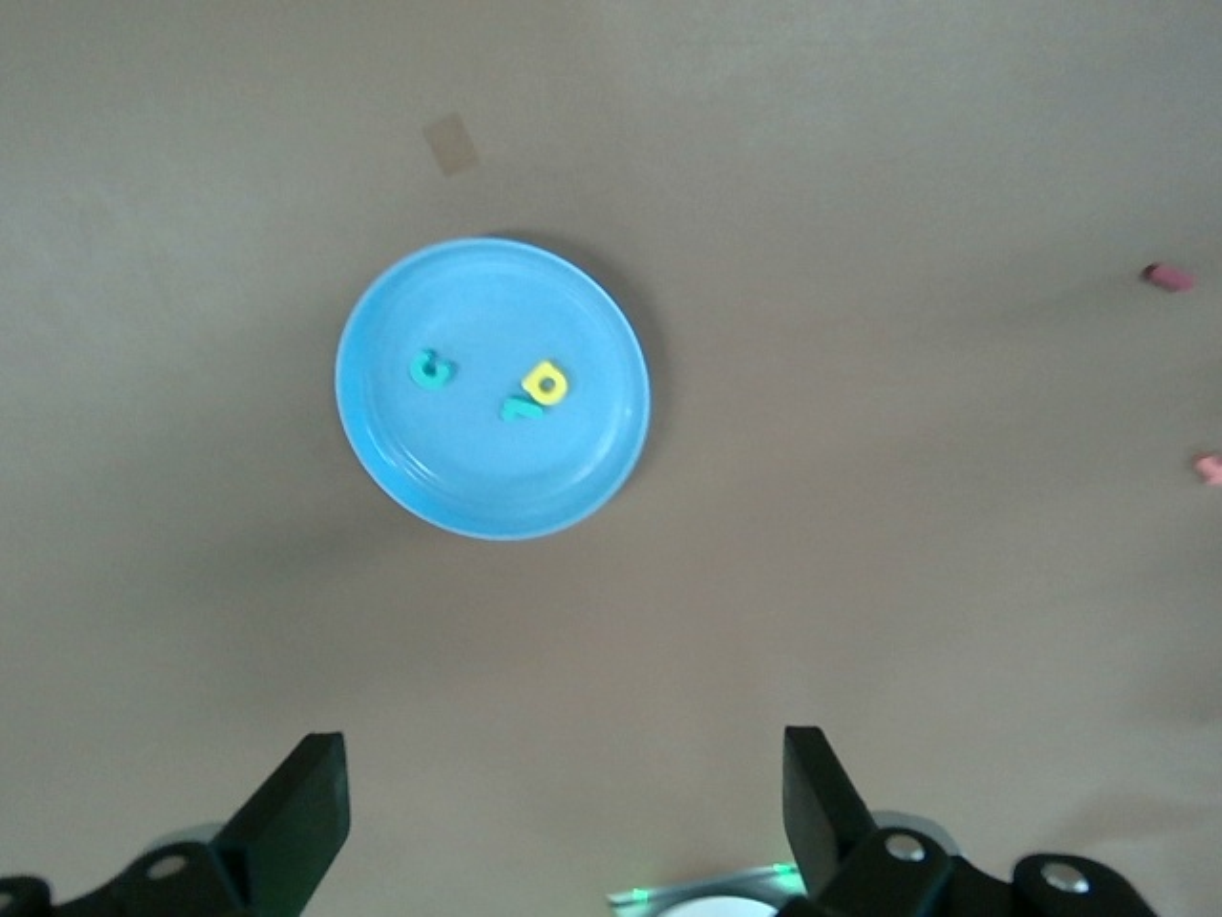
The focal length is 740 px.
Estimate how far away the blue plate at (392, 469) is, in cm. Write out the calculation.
Actual size ≈ 19.9 cm
Edge pixels: (335, 388), (650, 388)
Size in the image = 650 − 335 = 315 px
Distance = focal length × actual size ÷ size in the image = 740 × 19.9 ÷ 315 = 46.7 cm
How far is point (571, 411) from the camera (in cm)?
48.9
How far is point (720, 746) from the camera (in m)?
0.610
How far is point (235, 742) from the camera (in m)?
0.608
